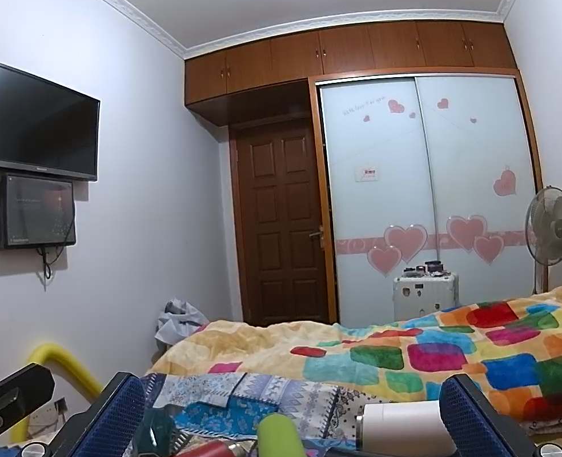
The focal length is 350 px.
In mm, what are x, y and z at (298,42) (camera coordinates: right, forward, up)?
(120, 2416, 1418)

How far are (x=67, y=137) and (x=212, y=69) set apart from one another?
5.084ft

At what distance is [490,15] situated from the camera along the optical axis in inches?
78.19

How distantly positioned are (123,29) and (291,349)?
2.173m

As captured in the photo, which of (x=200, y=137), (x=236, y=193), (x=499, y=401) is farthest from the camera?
(x=236, y=193)

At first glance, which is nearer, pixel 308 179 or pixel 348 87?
pixel 348 87

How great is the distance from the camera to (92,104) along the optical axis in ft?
5.047

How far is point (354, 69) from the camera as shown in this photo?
90.53 inches

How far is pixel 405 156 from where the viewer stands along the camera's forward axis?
7.329 feet

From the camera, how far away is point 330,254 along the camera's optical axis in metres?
2.338

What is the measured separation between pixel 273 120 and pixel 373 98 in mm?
1075

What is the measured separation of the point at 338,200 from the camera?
2367mm

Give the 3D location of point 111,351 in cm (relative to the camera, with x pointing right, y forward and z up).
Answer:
(-88.2, 158.7, -60.3)

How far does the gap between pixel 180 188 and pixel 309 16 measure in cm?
161.9

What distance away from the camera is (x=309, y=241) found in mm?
2984

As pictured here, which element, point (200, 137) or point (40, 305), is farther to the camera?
point (200, 137)

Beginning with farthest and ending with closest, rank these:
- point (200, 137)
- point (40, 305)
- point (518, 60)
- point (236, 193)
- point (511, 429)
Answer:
point (236, 193) → point (200, 137) → point (518, 60) → point (40, 305) → point (511, 429)

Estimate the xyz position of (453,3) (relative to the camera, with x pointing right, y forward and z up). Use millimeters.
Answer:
(1222, 1985, 1712)

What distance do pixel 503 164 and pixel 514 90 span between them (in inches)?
23.30

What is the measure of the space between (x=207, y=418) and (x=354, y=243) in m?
1.785

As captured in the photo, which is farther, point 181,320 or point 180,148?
point 180,148

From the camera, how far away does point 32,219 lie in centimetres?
116.9

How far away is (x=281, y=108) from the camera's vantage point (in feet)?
9.687
